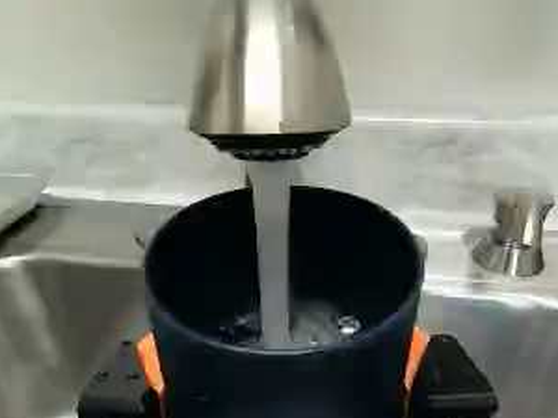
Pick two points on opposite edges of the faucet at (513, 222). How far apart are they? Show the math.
Actual size ≈ 6.6 cm
Endpoints: (506, 274), (519, 188)
Size in the image = √((519 - 506)² + (274 - 188)²) = 87 px
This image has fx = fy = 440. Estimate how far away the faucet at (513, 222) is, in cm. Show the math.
Distance = focal length × actual size / size in the image = 440 × 6.6 / 87 = 33.4 cm
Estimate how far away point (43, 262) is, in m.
0.384
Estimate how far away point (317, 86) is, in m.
0.126
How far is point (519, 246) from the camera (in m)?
0.336
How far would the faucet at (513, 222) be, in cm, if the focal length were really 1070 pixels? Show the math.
Distance = focal length × actual size / size in the image = 1070 × 6.6 / 87 = 81.2 cm
